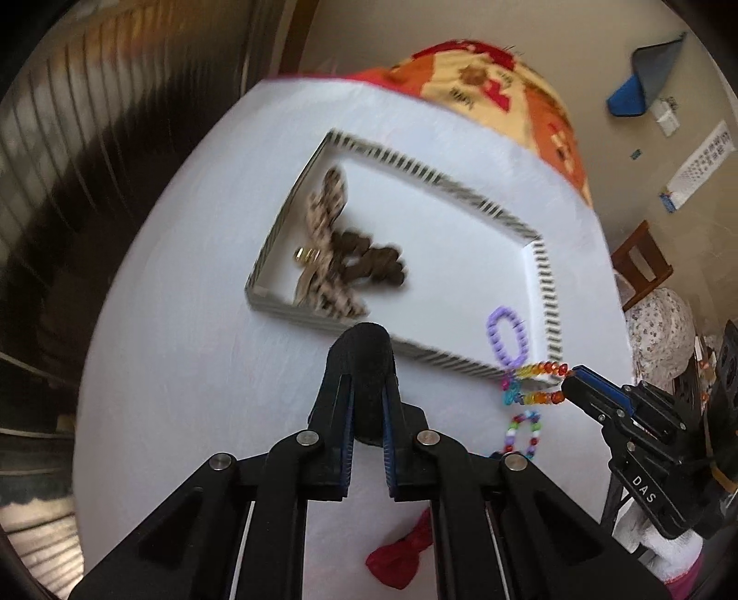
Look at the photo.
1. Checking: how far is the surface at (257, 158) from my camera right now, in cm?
I'd say 26.9cm.
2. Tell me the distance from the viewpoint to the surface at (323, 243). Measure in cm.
It's 23.5cm away.
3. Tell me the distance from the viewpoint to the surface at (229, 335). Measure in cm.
Around 19.9cm.
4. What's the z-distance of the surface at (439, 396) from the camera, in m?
Somewhere near 0.241m.
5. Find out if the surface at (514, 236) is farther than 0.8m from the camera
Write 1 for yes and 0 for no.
0
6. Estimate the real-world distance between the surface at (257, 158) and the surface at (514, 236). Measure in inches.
I'd say 14.2in.
